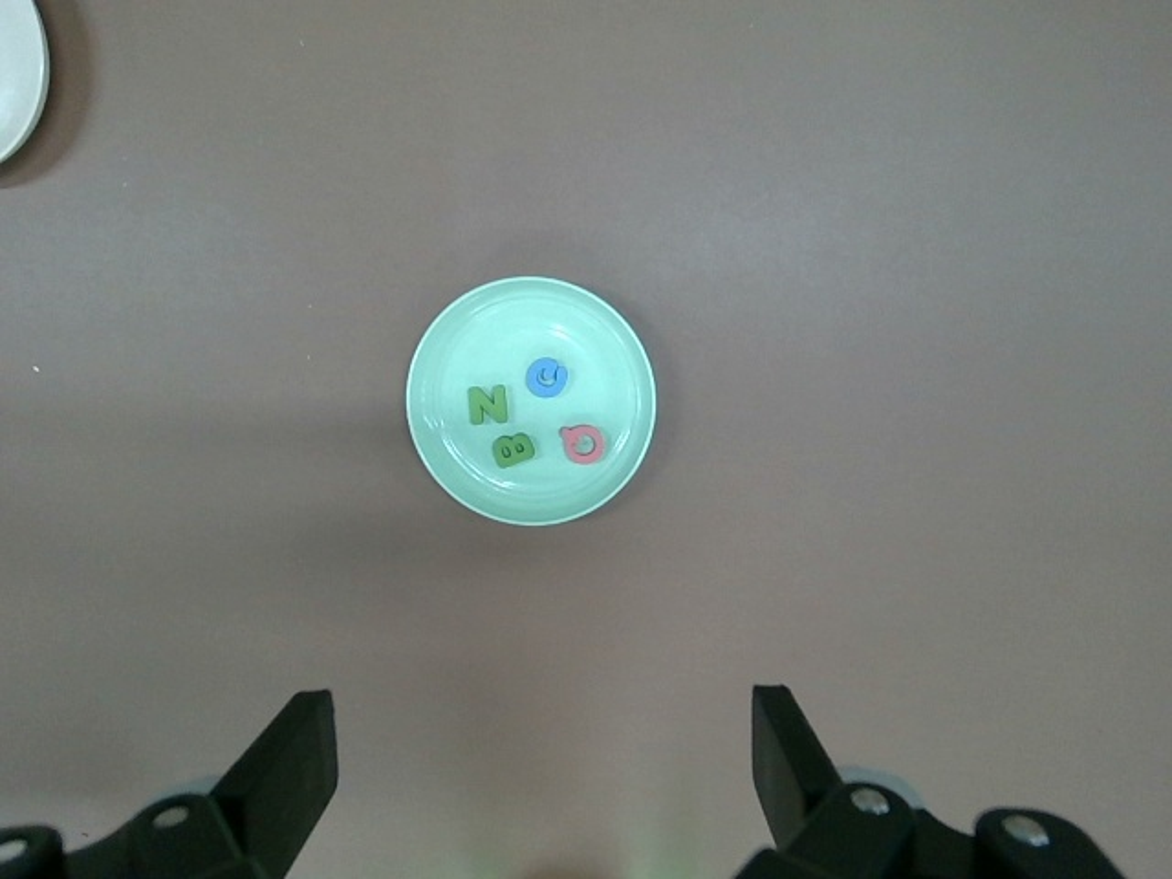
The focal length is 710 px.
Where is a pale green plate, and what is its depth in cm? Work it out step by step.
Position in the image: (531, 383)
Opposite edges: (407, 401), (654, 401)
Size in the image = 654 - 407 = 247 px
True size: about 19.7 cm
Depth = focal length * true size / size in the image = 710 * 19.7 / 247 = 56.6 cm
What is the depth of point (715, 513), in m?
0.597
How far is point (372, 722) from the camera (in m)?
0.645
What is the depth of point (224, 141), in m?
0.561
